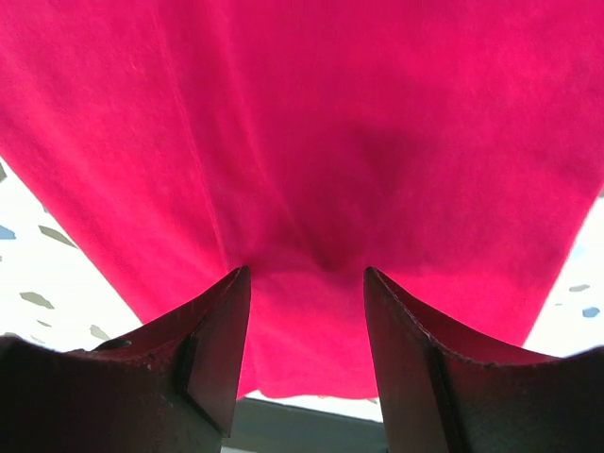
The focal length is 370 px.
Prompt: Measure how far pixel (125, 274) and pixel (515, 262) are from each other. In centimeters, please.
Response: 17.2

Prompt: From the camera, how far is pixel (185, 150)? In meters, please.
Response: 0.129

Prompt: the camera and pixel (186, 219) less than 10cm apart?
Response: No

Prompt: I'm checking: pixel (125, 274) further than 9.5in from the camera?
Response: No

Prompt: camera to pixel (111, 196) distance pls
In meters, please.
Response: 0.146

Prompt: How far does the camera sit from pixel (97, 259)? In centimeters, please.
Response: 16.9

